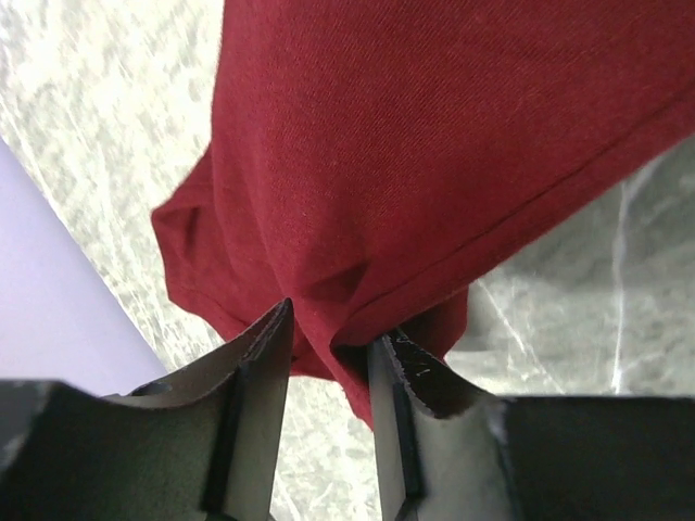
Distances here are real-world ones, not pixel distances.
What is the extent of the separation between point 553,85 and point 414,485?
0.099m

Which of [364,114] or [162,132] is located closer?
[364,114]

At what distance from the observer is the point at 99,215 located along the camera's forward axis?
289mm

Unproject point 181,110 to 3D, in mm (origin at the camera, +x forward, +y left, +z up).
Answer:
(203, 79, 74)

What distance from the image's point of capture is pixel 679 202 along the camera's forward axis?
0.398 feet

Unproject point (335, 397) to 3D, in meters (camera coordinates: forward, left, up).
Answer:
(0.252, 0.006, -0.080)

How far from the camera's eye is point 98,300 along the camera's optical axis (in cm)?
35.7

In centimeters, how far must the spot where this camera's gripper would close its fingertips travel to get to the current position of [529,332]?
8.0

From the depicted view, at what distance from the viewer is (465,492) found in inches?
1.63

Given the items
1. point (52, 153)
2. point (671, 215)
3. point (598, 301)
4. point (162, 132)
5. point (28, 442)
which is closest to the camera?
point (28, 442)

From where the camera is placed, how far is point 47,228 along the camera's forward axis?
0.351 meters

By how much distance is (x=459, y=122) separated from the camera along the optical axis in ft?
0.362

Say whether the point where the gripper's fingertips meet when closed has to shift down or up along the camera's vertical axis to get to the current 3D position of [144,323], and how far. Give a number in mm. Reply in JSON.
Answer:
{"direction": "down", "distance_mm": 30}

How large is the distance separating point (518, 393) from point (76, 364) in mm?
336

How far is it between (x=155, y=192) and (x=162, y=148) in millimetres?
32

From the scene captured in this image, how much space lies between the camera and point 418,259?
13.4 centimetres

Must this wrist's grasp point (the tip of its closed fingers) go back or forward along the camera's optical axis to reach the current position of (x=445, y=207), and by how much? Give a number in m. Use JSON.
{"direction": "back", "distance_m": 0.025}

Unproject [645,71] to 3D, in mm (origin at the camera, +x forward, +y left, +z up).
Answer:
(100, -71, 46)

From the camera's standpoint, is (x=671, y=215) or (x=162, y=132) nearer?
(x=671, y=215)

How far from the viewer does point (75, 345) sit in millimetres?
346

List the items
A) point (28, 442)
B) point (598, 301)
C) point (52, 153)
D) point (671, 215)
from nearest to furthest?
1. point (28, 442)
2. point (671, 215)
3. point (598, 301)
4. point (52, 153)

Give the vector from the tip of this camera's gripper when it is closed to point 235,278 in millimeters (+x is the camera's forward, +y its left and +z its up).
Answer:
(81, 54, 10)

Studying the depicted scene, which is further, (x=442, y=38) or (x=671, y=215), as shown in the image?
(x=671, y=215)

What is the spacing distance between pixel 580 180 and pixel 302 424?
235 millimetres

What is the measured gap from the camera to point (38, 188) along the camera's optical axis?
0.315 meters

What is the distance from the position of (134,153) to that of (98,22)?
0.065 m

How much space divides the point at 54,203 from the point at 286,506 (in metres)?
0.307
